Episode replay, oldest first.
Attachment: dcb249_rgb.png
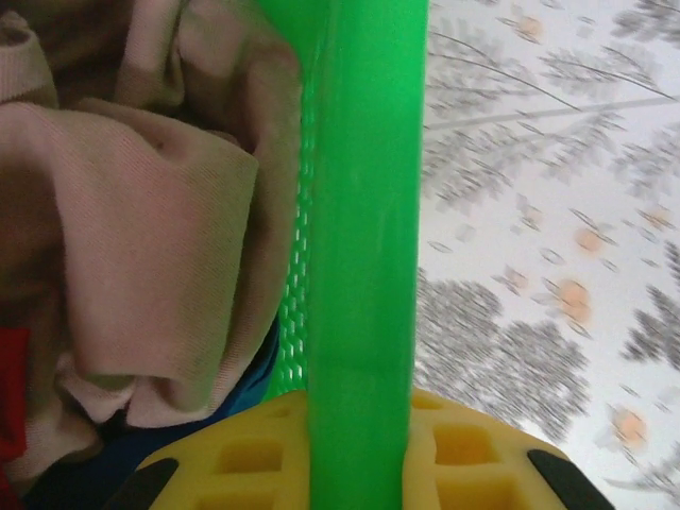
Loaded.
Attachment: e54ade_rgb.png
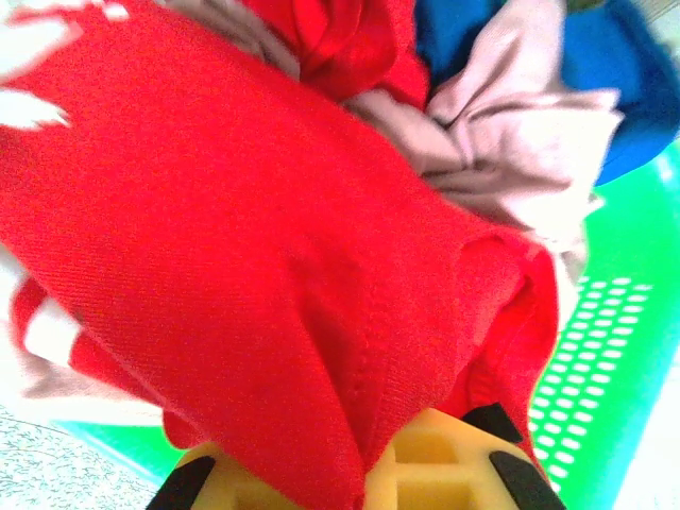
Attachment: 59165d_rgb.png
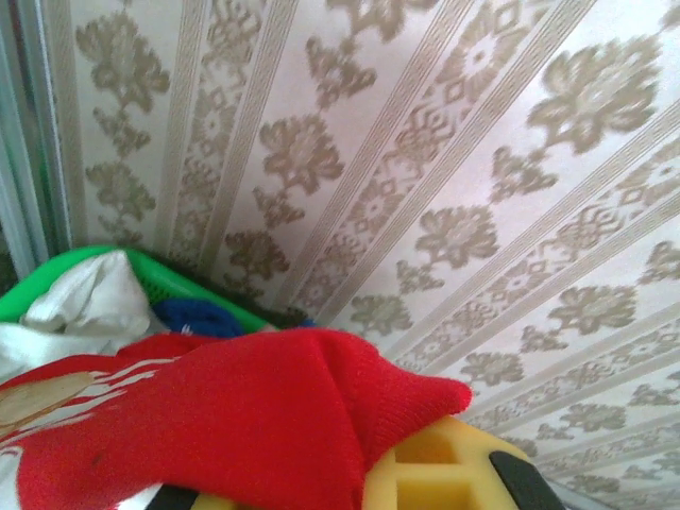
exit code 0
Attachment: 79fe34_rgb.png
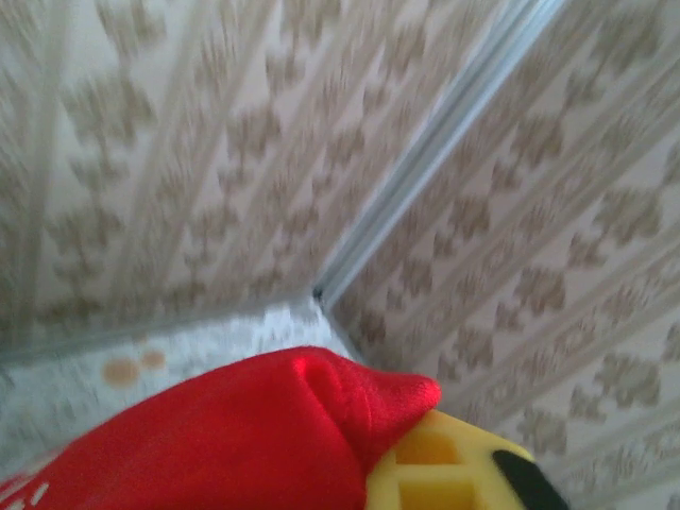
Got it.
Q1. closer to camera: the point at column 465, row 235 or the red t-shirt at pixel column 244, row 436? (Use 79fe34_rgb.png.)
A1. The red t-shirt at pixel column 244, row 436 is closer.

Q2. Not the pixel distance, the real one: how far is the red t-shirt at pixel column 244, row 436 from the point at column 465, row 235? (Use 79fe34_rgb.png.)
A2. The distance is about 22.8 inches.

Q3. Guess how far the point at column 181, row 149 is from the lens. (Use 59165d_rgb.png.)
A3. It's 13.4 inches away.

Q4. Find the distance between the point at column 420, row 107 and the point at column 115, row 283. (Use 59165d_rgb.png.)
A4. The distance is about 12.2 inches.

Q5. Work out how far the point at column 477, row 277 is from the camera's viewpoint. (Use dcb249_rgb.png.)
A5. That's 6.8 inches.

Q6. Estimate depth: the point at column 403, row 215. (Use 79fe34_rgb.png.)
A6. It's about 26.8 inches away.

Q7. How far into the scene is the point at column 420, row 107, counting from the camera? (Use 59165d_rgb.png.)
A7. Estimated at 10.6 inches.

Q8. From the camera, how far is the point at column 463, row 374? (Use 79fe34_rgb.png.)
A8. Looks like 24.6 inches.

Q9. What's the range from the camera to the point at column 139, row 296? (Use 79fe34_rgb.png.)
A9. That's 21.0 inches.

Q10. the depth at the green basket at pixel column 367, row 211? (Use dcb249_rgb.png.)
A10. The green basket at pixel column 367, row 211 sits about 2.6 inches away.

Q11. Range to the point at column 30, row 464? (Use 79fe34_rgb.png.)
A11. Looks like 15.2 inches.

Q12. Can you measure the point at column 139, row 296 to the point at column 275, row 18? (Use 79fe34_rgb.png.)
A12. My estimate is 14.8 inches.

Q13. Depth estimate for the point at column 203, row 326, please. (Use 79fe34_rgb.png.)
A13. Looks like 23.3 inches.

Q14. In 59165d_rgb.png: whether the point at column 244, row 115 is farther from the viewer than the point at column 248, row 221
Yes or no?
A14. no

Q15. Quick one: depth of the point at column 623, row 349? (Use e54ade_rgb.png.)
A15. It's roughly 8.2 inches from the lens.

